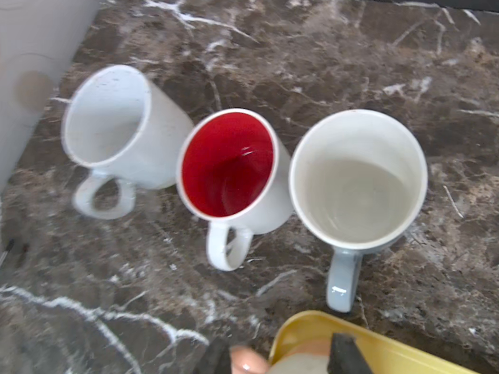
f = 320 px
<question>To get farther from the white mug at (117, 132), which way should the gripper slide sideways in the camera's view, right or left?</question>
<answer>Right</answer>
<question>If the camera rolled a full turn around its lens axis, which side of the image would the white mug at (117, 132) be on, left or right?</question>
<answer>Left</answer>
